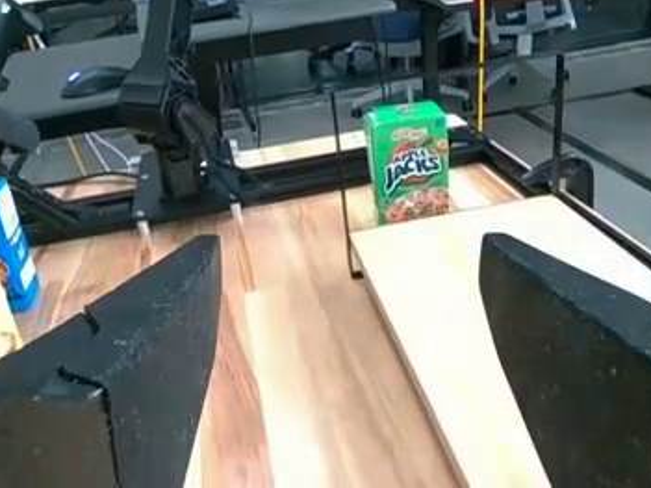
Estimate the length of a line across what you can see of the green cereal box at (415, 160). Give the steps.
Real size ~ 7.9 cm
Endpoints: (369, 167), (448, 156)
Size in pixels = sqrt((448 - 369)**2 + (167 - 156)**2) = 80 px
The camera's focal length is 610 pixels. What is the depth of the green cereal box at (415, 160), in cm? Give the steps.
Distance from the camera = focal length * real size / size in pixels = 610 * 7.9 / 80 = 60.2 cm
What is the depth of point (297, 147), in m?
0.86
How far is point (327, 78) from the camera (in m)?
4.24
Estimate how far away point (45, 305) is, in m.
0.57
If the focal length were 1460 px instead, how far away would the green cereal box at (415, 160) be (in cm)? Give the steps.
Distance from the camera = focal length * real size / size in pixels = 1460 * 7.9 / 80 = 144.2 cm
